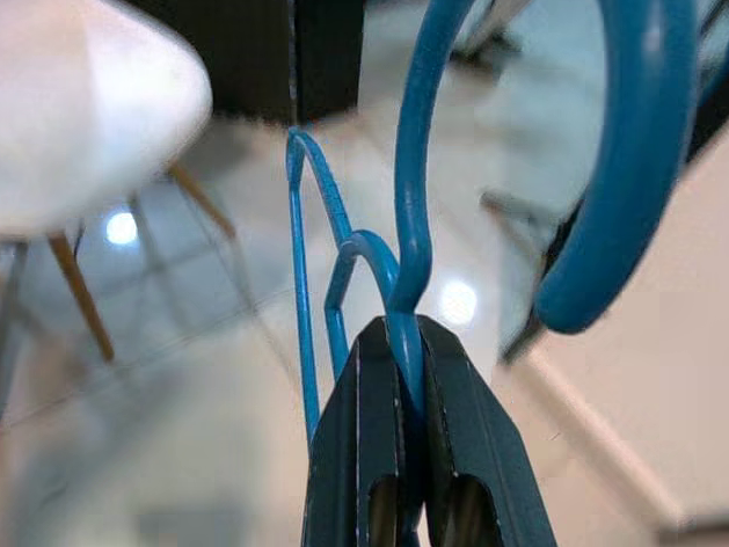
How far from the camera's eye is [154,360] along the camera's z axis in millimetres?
874

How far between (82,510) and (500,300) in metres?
0.87

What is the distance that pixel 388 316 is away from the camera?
0.09m

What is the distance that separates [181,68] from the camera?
2.397 feet

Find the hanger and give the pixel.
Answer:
(414, 170)

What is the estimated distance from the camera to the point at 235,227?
1.08 m

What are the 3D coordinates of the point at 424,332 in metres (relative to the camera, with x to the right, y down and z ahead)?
(0.011, 0.011, 0.087)

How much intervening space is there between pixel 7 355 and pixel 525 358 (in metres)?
0.98

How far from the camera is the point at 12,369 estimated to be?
855 mm

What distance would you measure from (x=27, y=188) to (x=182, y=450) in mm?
485

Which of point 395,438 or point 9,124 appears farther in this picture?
point 9,124

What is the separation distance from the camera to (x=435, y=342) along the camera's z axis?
0.278 feet

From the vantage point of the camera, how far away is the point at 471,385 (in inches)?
3.00

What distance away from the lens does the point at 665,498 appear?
794 millimetres

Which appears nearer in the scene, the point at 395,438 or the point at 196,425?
the point at 395,438

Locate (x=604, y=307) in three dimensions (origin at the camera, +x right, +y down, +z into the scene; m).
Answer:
(0.031, 0.004, 0.061)

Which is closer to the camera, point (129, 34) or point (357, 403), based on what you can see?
point (357, 403)

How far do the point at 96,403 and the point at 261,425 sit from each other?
29.9 cm
